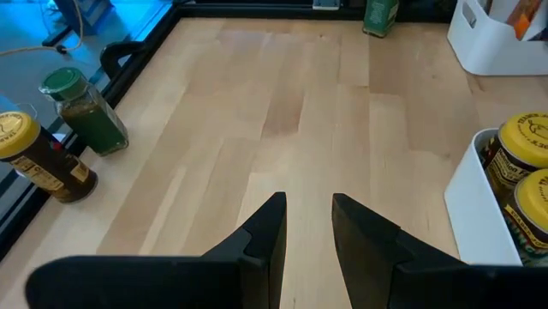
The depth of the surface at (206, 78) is 0.456m.
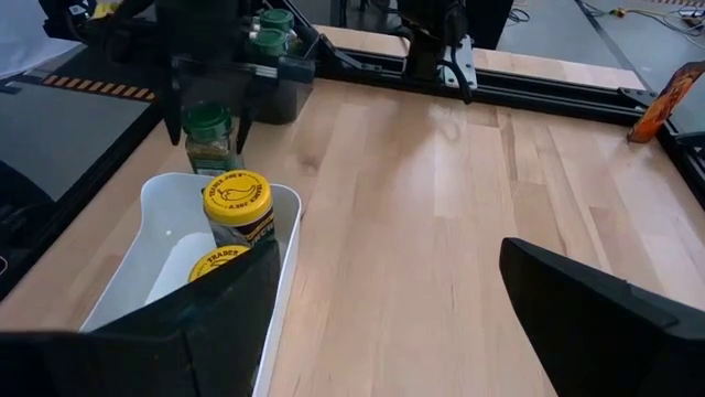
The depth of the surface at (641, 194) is 0.453m.
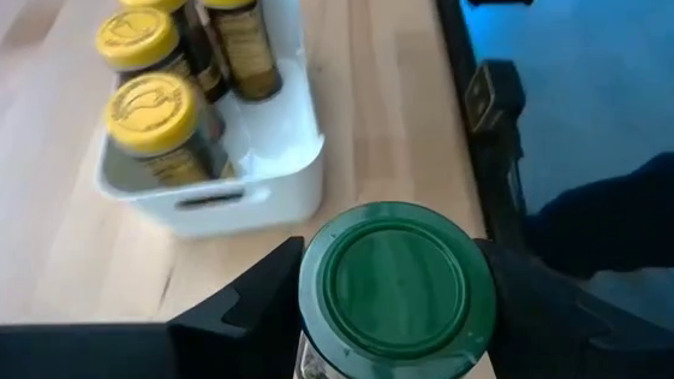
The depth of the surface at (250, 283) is 0.077m.
